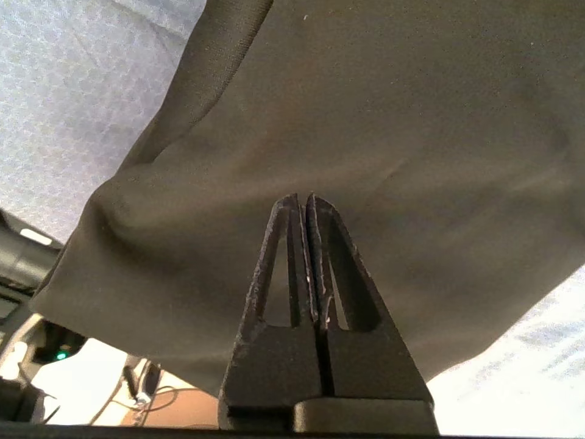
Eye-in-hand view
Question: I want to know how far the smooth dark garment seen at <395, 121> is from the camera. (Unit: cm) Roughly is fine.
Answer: About 18 cm from the camera.

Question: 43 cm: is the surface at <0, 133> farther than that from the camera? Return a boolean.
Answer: False

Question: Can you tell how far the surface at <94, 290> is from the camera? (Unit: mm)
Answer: Depth: 175 mm.

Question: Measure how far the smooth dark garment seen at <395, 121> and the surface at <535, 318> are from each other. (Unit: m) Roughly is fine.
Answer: ~0.27 m

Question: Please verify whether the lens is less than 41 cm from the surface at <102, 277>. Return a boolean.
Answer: True

